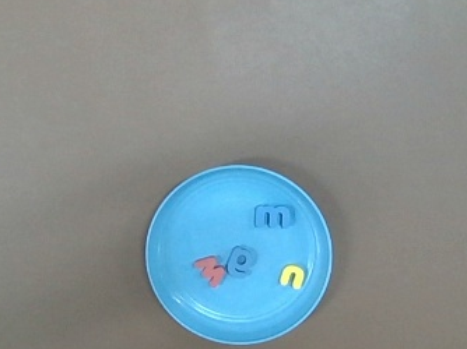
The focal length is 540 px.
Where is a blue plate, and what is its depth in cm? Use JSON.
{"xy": [238, 240], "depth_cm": 59.4}
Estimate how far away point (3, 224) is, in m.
0.62
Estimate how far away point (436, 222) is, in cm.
57.7
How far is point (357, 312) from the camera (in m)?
0.60
